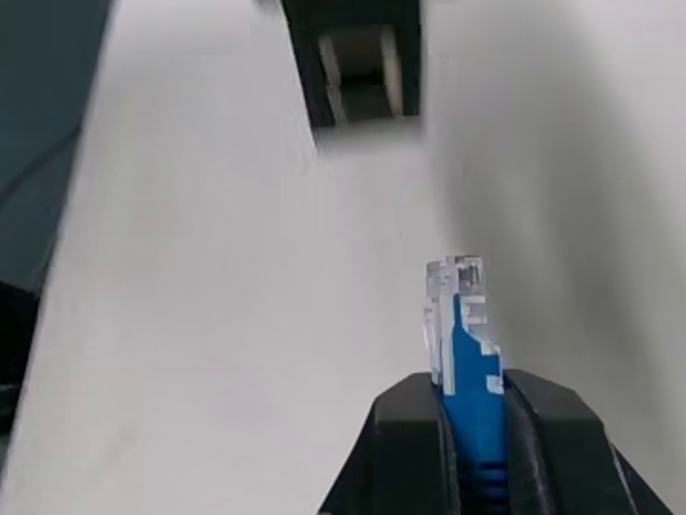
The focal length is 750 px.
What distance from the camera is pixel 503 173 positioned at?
0.258 meters

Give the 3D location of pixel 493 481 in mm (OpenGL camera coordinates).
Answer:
(16, -24, -78)

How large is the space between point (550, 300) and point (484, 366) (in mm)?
148

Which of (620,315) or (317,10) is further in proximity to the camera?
(620,315)

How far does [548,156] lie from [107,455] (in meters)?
0.176

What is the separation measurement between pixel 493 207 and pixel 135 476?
0.143 metres

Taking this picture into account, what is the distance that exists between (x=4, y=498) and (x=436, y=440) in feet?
0.692

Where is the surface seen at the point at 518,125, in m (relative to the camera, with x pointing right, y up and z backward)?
(0.063, 0.047, -0.268)

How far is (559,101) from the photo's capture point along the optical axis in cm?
27.0

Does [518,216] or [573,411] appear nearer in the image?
[573,411]

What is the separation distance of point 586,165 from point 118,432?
177 mm

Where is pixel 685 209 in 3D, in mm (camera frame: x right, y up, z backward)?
(108, 15, -231)

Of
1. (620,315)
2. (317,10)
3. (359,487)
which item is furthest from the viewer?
(620,315)

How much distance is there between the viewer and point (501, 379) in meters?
0.083

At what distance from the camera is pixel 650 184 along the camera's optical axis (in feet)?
0.786

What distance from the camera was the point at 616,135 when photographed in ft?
0.837

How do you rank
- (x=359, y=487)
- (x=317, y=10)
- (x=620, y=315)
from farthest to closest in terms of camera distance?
(x=620, y=315) → (x=317, y=10) → (x=359, y=487)

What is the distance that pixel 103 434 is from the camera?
0.791 feet

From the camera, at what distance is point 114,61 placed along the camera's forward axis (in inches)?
14.15

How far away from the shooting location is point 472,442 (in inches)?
3.14

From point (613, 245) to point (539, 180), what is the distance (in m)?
0.036

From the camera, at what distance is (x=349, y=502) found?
6.9 cm

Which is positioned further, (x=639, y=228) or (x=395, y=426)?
(x=639, y=228)
